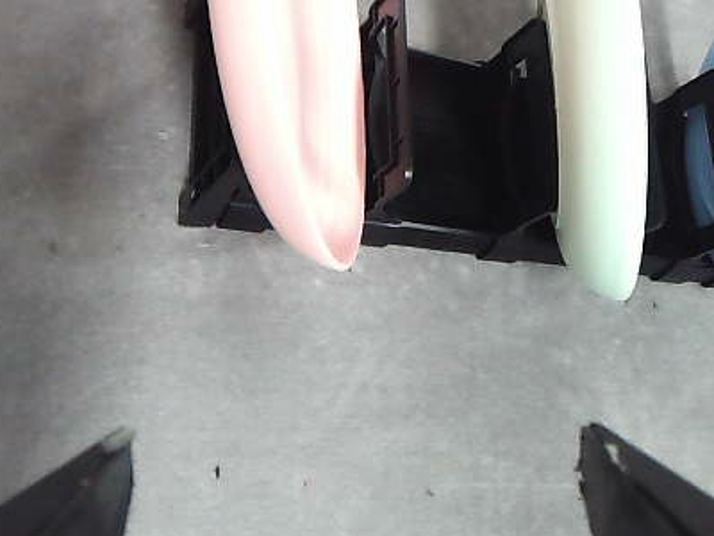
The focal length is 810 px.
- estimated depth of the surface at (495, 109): 18 in
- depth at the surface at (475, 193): 18 in
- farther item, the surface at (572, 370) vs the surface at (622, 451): the surface at (572, 370)
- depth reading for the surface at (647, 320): 20 in
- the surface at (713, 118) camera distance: 19 in
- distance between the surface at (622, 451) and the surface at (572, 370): 15 in
